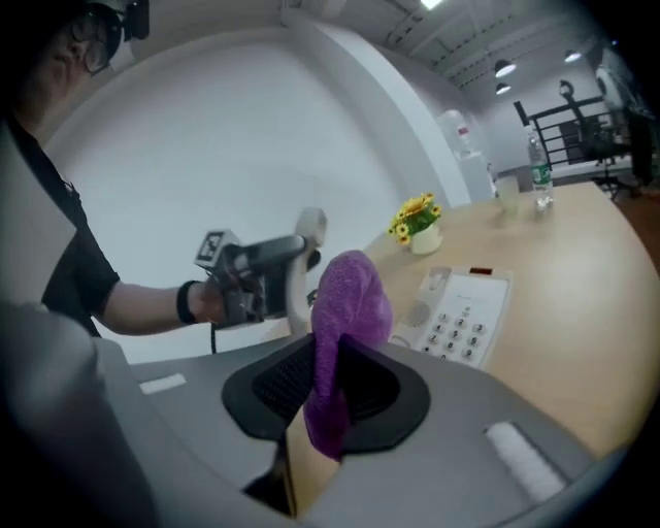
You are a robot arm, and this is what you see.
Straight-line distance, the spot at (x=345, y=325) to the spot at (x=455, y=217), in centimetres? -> 70.2
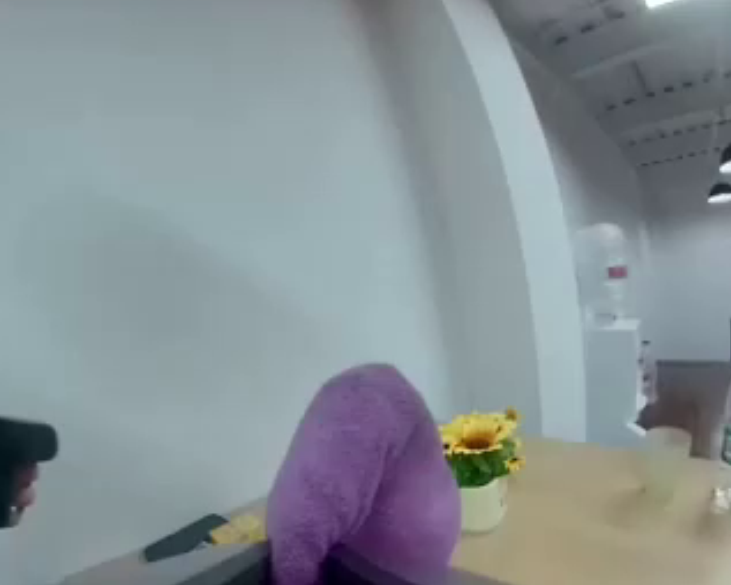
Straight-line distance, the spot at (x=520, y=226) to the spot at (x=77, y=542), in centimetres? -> 141.0
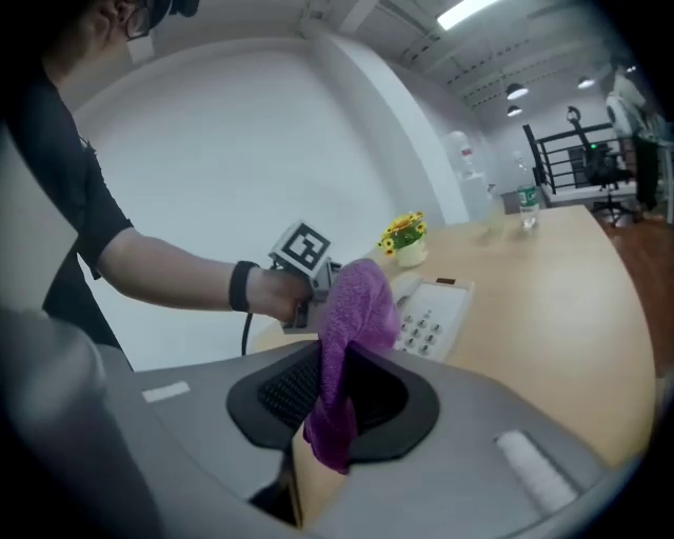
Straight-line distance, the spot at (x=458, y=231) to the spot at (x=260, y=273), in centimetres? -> 73.8
